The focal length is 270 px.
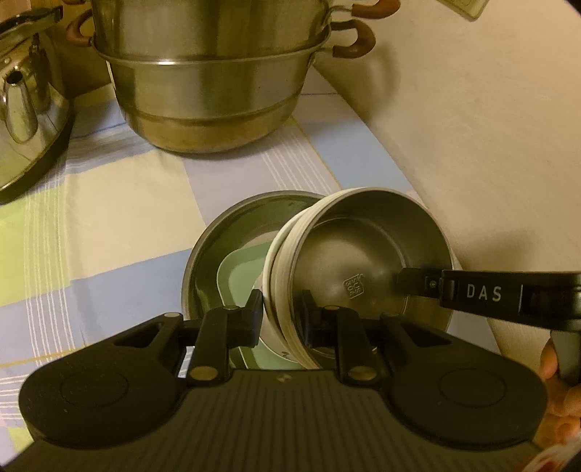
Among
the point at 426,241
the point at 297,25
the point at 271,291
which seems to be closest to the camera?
the point at 271,291

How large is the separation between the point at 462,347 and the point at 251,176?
29.6 centimetres

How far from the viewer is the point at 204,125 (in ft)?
0.855

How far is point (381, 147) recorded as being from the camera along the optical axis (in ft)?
1.297

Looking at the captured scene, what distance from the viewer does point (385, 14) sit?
0.625 feet

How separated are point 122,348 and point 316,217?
0.100 m

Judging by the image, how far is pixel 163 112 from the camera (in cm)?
24.0

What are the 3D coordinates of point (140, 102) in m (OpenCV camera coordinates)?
(-0.153, -0.135, 0.236)

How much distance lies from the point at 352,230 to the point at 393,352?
10.9 centimetres

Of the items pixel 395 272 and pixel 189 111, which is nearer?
pixel 395 272

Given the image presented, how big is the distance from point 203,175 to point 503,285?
1.010ft

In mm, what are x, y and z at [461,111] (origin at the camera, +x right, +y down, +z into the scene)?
(224, -149, 264)

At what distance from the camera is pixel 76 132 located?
30.2 centimetres

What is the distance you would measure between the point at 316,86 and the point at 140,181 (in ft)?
1.118

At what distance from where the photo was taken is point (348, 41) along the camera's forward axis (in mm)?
381

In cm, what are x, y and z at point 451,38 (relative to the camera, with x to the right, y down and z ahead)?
(21.0, -24.0, 22.6)

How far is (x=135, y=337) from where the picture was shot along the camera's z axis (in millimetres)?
75

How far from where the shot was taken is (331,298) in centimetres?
16.8

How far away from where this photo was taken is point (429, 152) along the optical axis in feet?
1.105

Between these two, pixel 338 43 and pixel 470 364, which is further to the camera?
pixel 338 43

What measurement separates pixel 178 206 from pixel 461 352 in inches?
11.43

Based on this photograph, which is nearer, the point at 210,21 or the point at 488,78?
the point at 210,21

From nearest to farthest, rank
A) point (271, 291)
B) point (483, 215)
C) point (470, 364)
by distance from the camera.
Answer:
1. point (470, 364)
2. point (271, 291)
3. point (483, 215)
